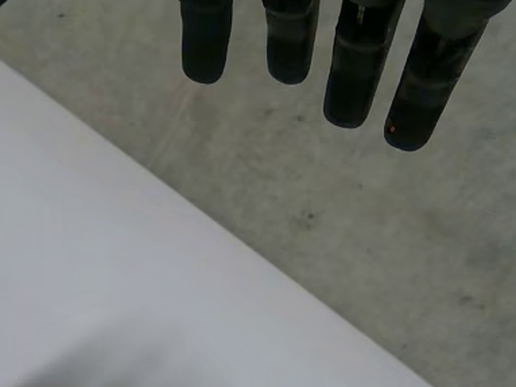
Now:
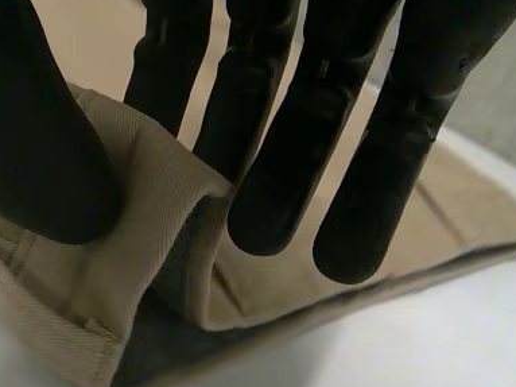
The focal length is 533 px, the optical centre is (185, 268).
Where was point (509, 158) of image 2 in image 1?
[342, 312]
